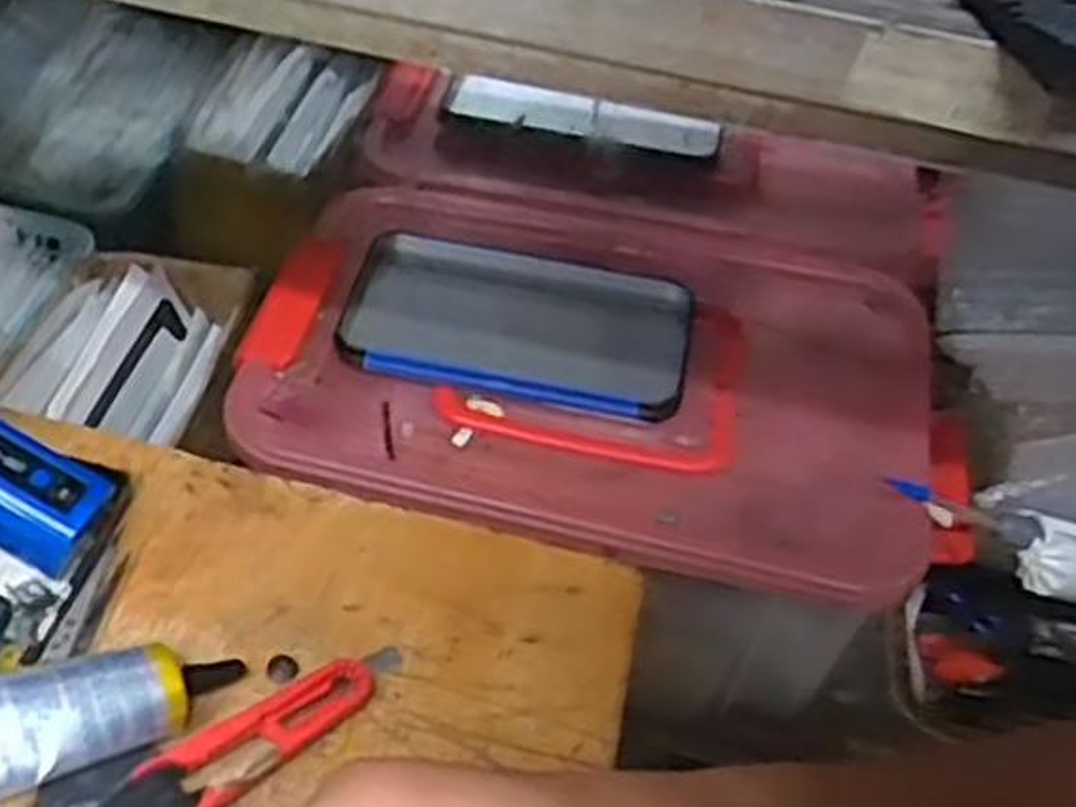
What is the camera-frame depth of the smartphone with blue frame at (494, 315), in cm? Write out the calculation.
Edge pixels: (349, 294), (688, 361)
Actual size across the view ≈ 16.8 cm
Size in the image = sqrt((688 - 349)^2 + (361 - 294)^2) = 346 px
Focal length ≈ 1230 px
Distance from the camera = focal length * actual size / size in the image = 1230 * 16.8 / 346 = 59.7 cm
